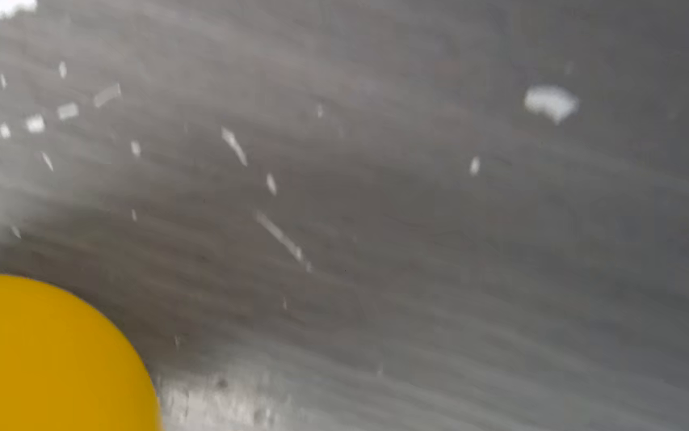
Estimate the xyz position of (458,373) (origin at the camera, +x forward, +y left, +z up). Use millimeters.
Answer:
(160, -28, -40)

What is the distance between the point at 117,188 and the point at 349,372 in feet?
0.253

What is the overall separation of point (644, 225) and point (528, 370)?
0.044 metres

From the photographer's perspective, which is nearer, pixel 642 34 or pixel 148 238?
pixel 148 238

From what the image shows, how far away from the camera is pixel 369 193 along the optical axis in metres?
0.147

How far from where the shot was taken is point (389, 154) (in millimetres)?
147

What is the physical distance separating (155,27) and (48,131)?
35mm

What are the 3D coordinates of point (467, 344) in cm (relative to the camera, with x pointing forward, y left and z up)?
(15.9, -3.0, -3.3)

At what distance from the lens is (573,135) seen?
15.8 cm

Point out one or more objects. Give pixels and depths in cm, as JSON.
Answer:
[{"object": "table", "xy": [517, 280], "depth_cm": 16.0}]

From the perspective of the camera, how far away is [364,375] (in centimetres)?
15.3

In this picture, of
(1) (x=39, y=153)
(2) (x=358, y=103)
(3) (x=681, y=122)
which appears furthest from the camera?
(3) (x=681, y=122)

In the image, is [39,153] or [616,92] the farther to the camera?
[616,92]

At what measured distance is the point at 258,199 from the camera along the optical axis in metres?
0.139

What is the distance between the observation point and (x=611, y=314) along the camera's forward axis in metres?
0.168

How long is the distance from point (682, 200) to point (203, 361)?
126mm

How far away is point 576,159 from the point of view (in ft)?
0.523

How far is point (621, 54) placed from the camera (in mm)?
159
